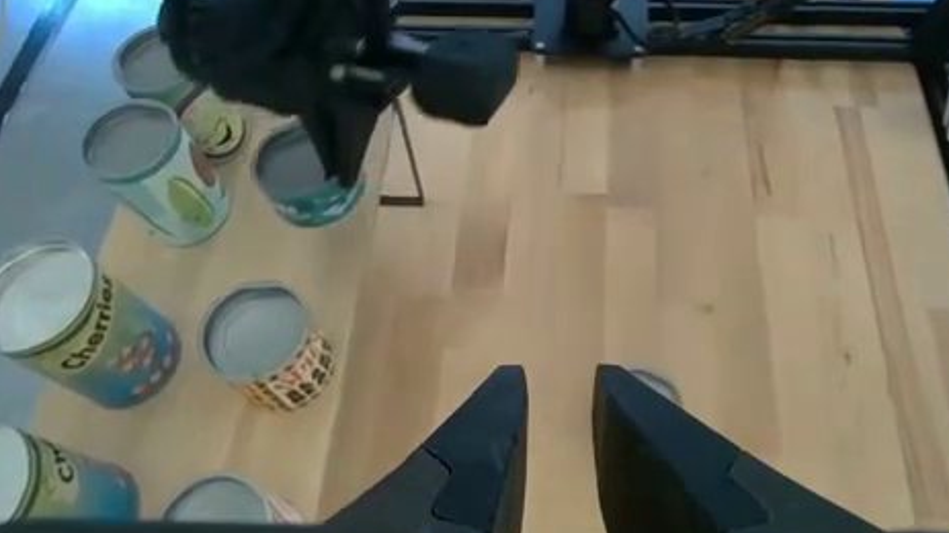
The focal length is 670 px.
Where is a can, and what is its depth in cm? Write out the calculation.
Position in the image: (58, 314)
Edges: (49, 376), (102, 274)
Size in pixels = √((102 − 49)² + (376 − 274)²) = 115 px
Actual size ≈ 6.3 cm
Distance = focal length × actual size ÷ size in pixels = 670 × 6.3 ÷ 115 = 36.7 cm
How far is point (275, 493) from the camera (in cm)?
39.3
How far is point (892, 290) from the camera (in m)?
0.591
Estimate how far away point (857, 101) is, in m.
0.696
